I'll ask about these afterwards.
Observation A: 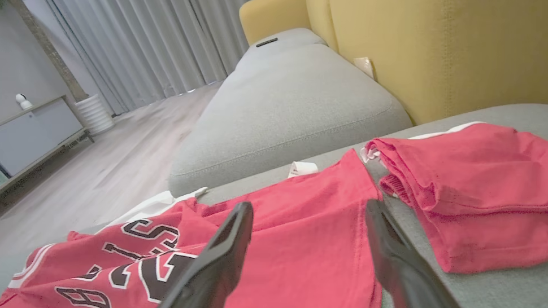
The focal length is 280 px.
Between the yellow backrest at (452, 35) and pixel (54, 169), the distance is 302 centimeters.
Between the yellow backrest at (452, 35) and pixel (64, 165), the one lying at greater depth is pixel (64, 165).
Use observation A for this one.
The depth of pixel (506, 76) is 43 centimeters.
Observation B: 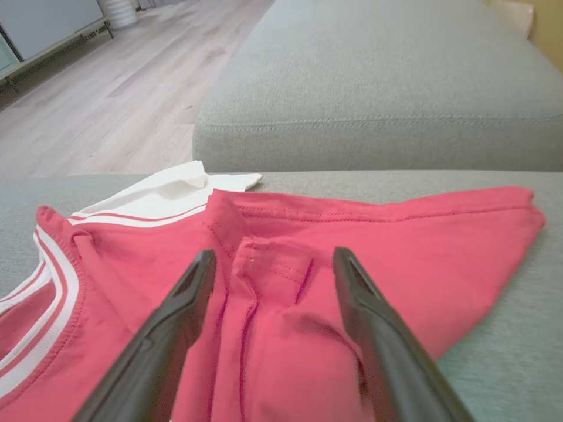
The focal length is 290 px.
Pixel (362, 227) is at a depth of 18 centimeters.
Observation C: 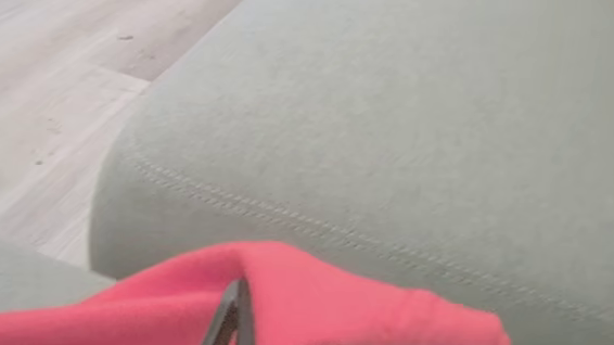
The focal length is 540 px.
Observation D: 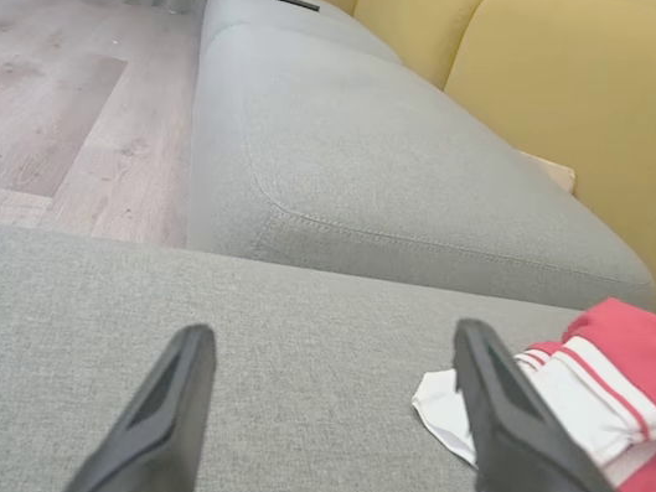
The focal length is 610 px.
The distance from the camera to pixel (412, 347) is 36 centimeters.
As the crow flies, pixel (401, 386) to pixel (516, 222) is 46 centimeters.
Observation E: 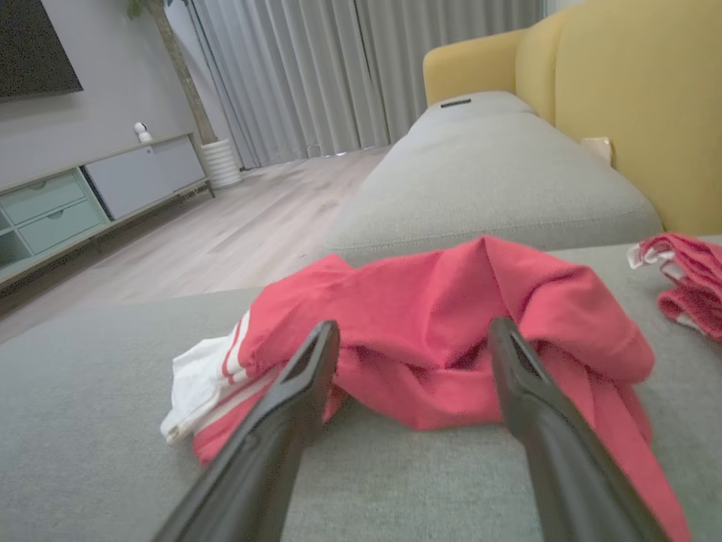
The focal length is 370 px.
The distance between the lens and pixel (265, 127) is 393 centimeters.
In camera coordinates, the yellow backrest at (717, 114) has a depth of 40 centimeters.
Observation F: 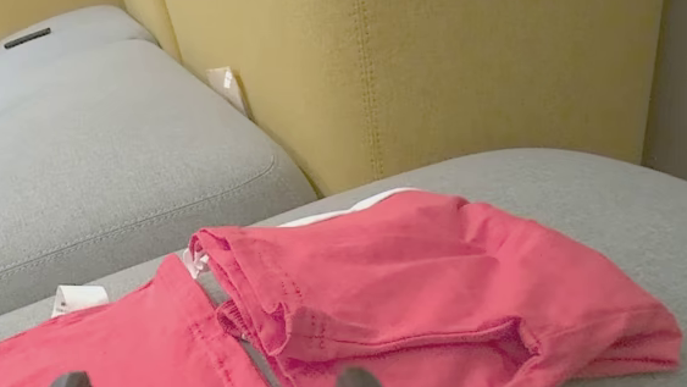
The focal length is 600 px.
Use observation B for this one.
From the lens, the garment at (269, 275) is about 14 centimeters away.
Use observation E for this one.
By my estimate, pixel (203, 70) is 381 centimeters from the camera.
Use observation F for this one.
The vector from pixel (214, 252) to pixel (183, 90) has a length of 67 centimeters.
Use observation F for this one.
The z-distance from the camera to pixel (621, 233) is 35 centimeters.
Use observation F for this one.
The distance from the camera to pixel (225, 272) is 25 centimeters.
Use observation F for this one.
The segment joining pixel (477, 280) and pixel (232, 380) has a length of 11 centimeters.
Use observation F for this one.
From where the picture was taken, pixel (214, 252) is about 27 centimeters away.
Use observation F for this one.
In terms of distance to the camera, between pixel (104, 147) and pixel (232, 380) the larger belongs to pixel (104, 147).
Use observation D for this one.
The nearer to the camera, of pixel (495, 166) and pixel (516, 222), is pixel (516, 222).
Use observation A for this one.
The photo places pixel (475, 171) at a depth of 19 centimeters.
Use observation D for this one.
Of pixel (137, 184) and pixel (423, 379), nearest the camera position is pixel (423, 379).
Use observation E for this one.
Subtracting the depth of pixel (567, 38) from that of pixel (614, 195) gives -57 centimeters.
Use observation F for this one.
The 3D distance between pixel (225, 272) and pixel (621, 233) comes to 22 centimeters.
